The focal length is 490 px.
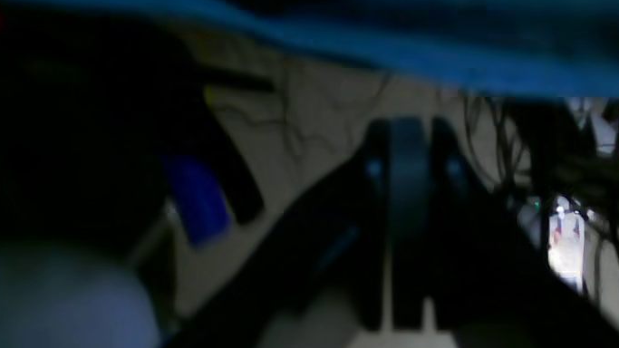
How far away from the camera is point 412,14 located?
16.4 centimetres

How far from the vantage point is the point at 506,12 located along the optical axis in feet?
0.514

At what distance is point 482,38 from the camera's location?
0.162m

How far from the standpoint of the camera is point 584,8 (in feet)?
0.492

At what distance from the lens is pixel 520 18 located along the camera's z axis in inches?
6.16

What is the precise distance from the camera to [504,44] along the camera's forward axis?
0.162 meters

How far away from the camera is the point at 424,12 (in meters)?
0.163

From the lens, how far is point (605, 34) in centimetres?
15.2
